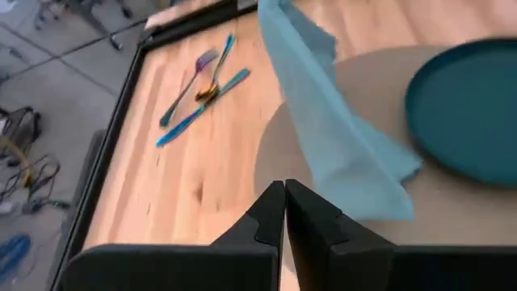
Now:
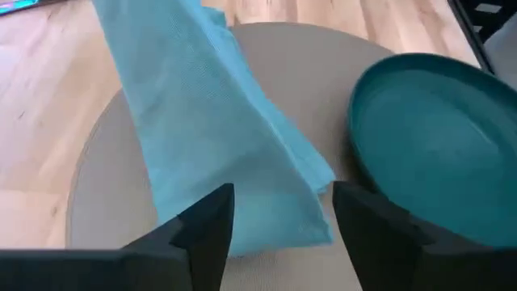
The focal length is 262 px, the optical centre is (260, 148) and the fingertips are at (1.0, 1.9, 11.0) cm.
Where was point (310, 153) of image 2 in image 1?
[388, 148]
